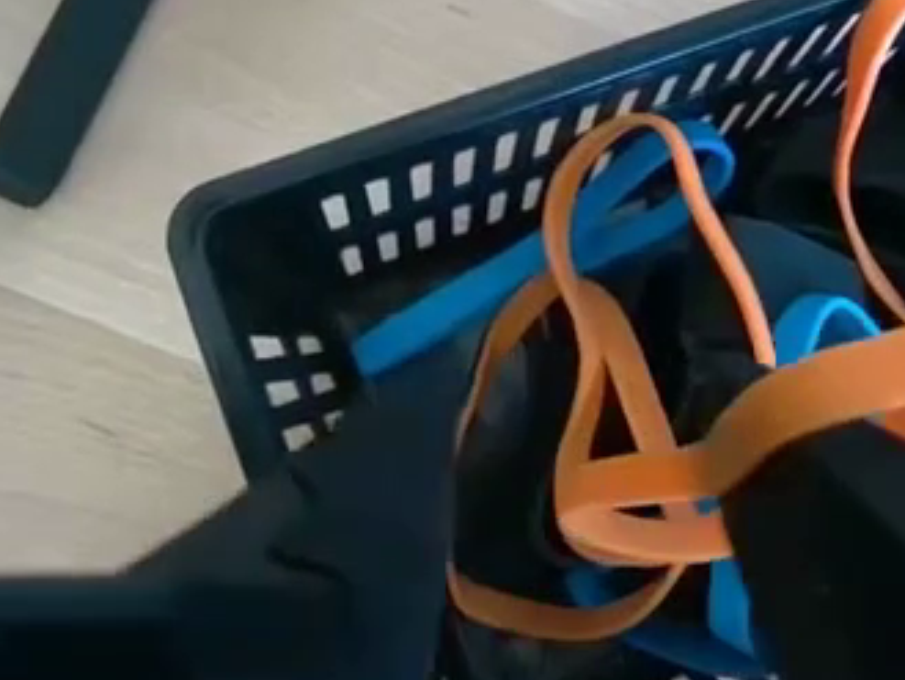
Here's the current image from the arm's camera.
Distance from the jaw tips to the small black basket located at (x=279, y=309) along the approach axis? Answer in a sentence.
Projected onto the approach axis, the distance from the fingertips to the small black basket located at (x=279, y=309) comes to 3.1 centimeters.
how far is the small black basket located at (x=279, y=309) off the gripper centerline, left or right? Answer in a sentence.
The left-right offset of the small black basket located at (x=279, y=309) with respect to the end effector is 4.6 centimeters left.
